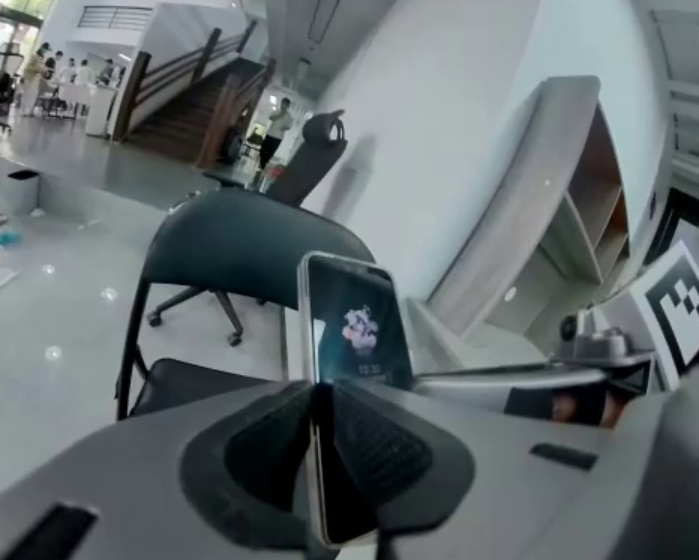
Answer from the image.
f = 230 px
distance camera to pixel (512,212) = 38.1 centimeters.
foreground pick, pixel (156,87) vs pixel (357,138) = Pixel (357,138).
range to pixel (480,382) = 9.5 centimeters.
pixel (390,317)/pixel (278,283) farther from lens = Pixel (278,283).
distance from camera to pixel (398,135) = 68.0 centimeters.
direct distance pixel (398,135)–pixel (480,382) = 79.6 centimeters.
